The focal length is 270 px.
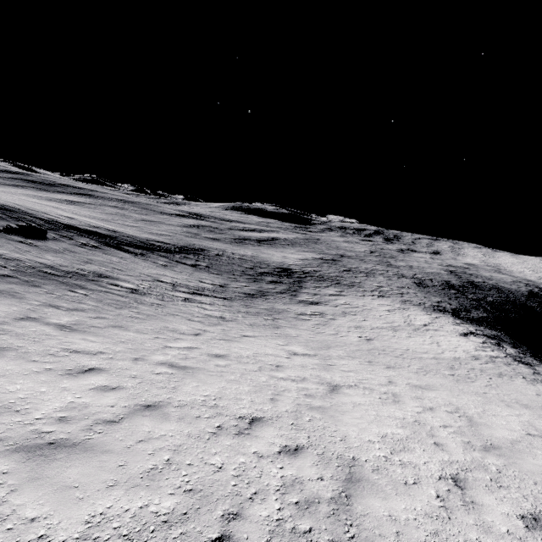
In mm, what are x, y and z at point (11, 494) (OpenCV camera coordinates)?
(-2984, 2575, 3115)

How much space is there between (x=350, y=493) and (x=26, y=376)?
6.61 m

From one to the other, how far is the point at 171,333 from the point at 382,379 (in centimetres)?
879

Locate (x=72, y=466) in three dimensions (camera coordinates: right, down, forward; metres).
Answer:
(-2.72, 2.67, 3.71)

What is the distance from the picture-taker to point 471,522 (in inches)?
169

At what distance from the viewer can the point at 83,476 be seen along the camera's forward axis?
11.8ft

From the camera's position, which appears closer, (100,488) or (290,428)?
(100,488)

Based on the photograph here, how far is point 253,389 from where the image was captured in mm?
7691

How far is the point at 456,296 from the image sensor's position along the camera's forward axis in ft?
141

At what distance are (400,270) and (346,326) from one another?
41.4 meters

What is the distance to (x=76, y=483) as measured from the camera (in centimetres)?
345

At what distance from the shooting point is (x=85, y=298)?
12547 mm

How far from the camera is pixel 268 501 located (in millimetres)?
3891

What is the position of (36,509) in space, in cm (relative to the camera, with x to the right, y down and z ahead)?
(-261, 266, 302)

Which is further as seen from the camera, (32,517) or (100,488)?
(100,488)

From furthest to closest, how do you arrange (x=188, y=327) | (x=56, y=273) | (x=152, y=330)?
(x=56, y=273)
(x=188, y=327)
(x=152, y=330)

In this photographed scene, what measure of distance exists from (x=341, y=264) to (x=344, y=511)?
51.7 metres

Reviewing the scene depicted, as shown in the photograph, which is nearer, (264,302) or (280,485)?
(280,485)

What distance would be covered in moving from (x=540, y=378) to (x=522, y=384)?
2826mm

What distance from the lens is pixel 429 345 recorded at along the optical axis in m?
18.2

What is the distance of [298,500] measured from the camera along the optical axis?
4039mm

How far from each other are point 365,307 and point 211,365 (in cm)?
2207

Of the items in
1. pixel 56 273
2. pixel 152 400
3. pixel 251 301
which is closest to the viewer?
pixel 152 400
